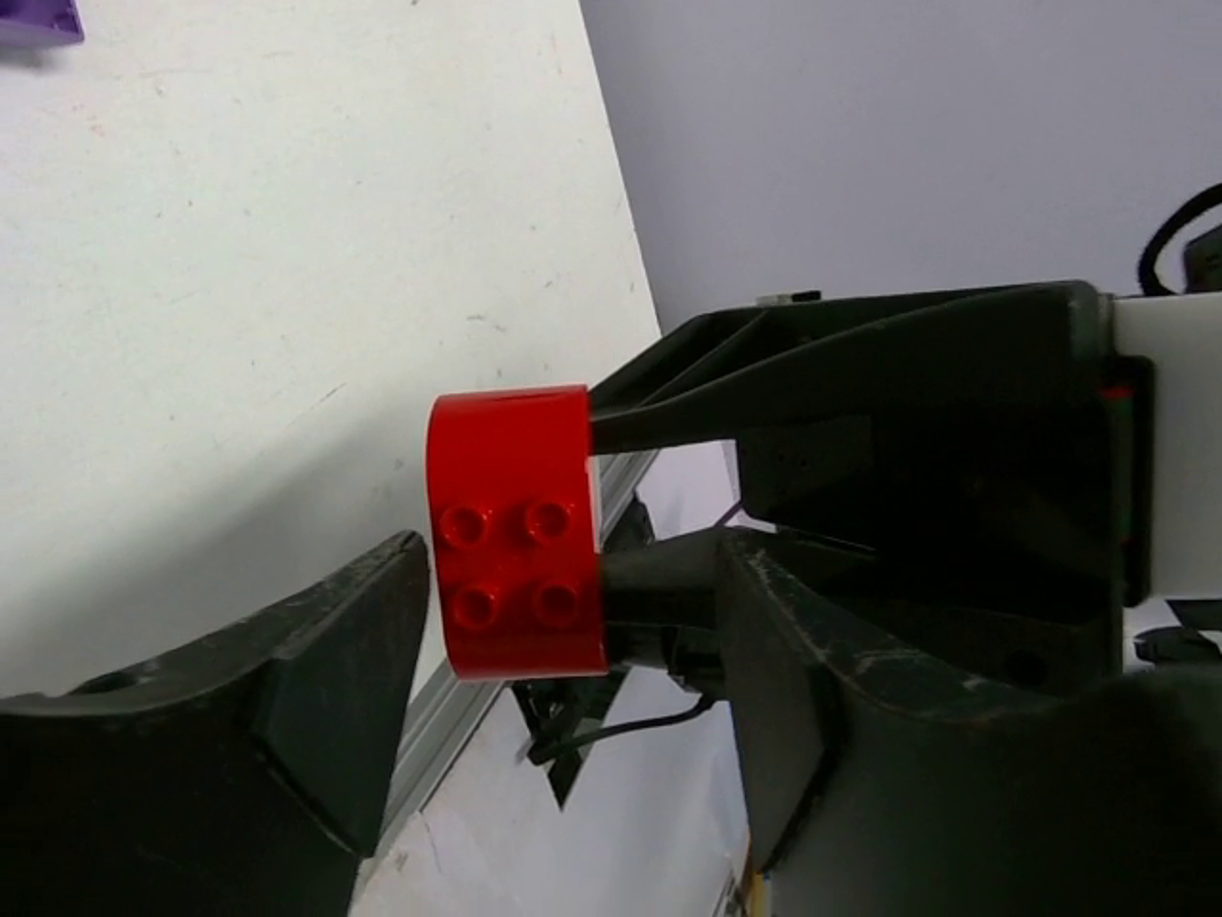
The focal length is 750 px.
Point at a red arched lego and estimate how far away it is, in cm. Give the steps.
Pixel: (506, 463)
Opposite edges: (504, 393), (523, 677)
Size in pixels = sqrt((523 - 504)^2 + (677 - 393)^2) = 285 px
Actual size ≈ 6.0 cm
Depth = focal length * actual size / size in pixels = 750 * 6.0 / 285 = 15.8 cm
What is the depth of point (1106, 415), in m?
0.133
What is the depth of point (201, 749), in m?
0.062
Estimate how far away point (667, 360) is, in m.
0.197
